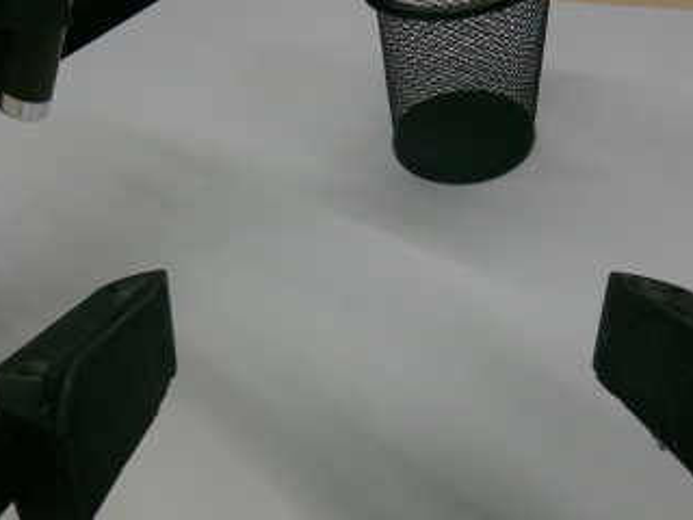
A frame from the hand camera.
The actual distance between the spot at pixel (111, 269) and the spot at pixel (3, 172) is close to 177 millimeters.
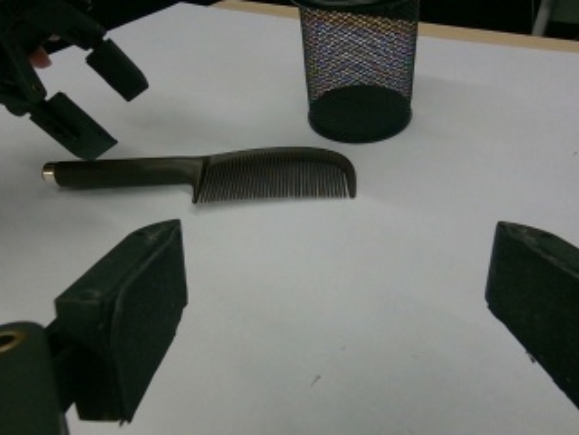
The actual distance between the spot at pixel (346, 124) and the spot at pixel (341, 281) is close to 129 millimeters.
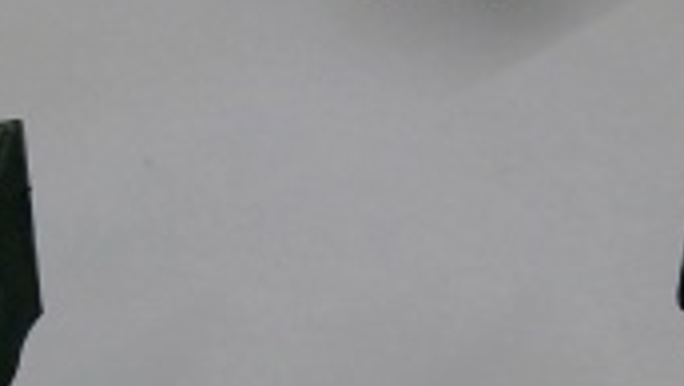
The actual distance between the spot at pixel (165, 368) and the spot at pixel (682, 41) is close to 254 millimeters.
